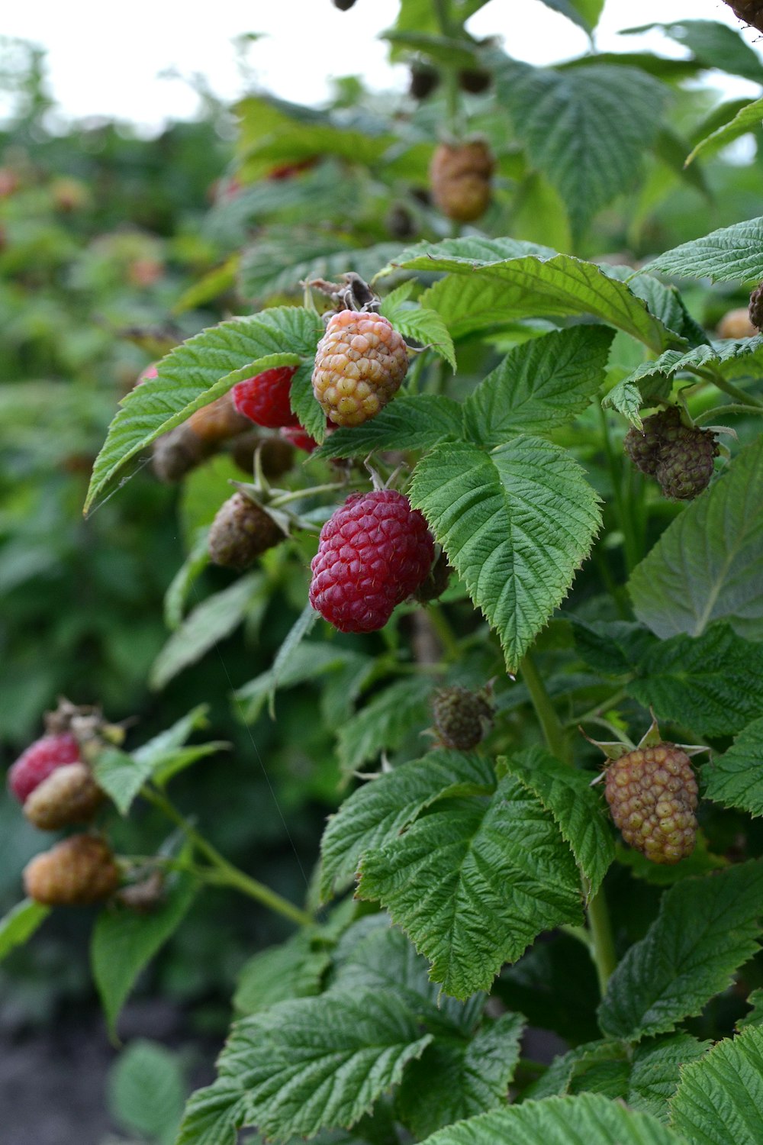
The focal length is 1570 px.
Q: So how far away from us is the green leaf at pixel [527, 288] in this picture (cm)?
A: 28 cm
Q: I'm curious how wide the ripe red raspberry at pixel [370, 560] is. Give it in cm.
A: 2 cm
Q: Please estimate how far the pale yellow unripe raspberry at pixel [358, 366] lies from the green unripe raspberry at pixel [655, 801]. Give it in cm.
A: 9 cm
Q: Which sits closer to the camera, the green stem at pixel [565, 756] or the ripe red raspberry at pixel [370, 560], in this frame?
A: the ripe red raspberry
